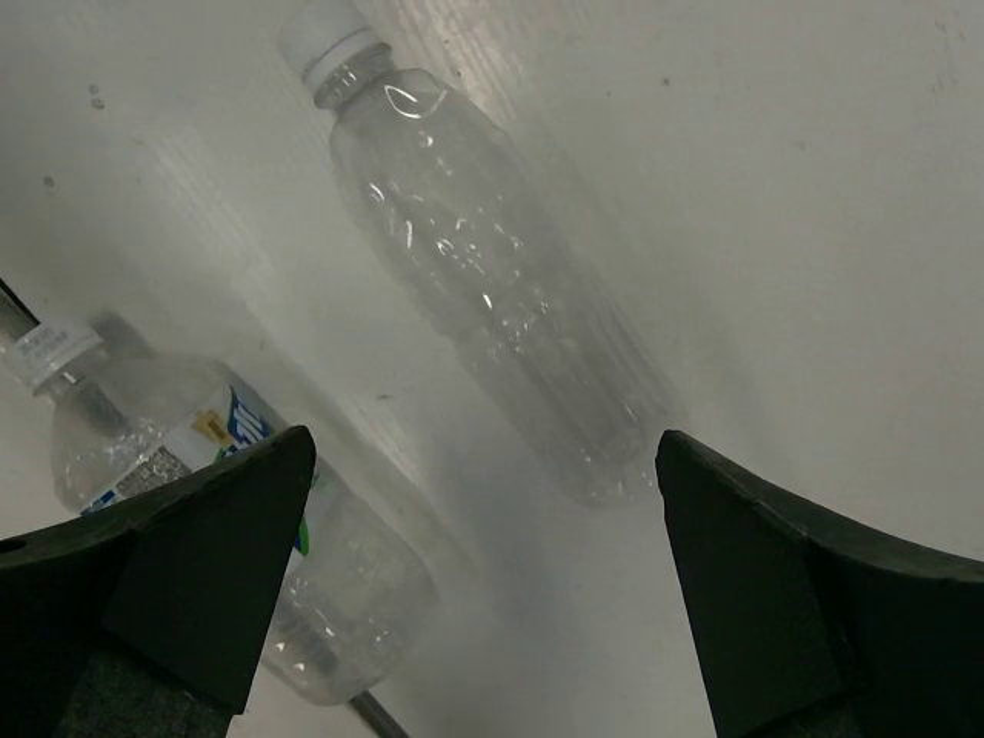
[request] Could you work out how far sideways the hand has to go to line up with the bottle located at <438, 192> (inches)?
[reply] 0.9 to the left
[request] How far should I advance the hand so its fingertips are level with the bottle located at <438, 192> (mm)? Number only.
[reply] 132
